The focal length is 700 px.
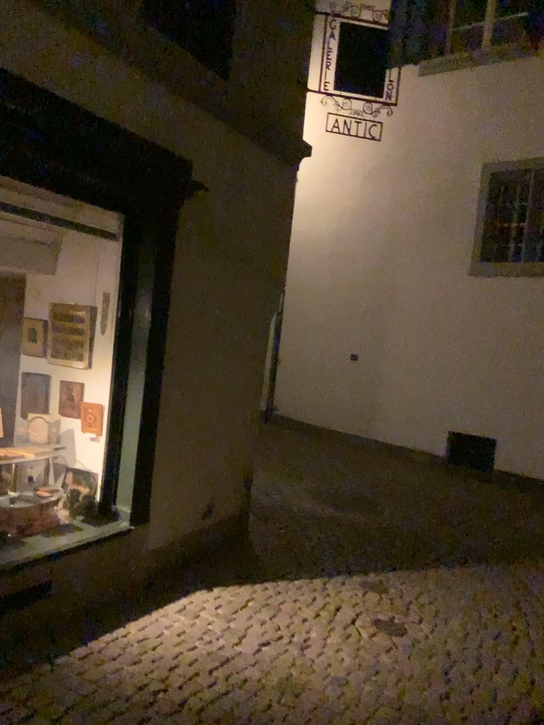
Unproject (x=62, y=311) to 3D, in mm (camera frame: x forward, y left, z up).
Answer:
(4121, 1225, 297)

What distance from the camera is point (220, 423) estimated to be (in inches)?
186

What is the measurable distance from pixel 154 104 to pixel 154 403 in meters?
1.62

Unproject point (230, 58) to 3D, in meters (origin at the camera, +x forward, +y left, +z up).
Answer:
(4.31, 0.25, 1.85)

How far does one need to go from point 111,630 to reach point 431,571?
2.43m

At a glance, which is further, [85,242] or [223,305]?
[223,305]

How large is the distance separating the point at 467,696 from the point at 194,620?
1420 millimetres

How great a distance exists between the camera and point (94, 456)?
12.9 feet

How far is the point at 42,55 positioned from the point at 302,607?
3153 millimetres

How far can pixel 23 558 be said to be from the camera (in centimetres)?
320

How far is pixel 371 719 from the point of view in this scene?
2972 mm

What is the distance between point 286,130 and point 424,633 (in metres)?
3.42

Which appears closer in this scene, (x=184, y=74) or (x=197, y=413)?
(x=184, y=74)

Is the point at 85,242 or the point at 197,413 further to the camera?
the point at 197,413

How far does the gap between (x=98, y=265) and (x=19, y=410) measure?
3.11 feet

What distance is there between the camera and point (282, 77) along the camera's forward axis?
4.84 meters

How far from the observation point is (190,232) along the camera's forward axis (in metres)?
4.23

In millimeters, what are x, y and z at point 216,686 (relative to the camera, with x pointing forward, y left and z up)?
(3059, 242, -1424)

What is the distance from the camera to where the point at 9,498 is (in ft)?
11.4

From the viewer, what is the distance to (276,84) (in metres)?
4.79

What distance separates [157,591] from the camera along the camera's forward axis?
4.01 meters
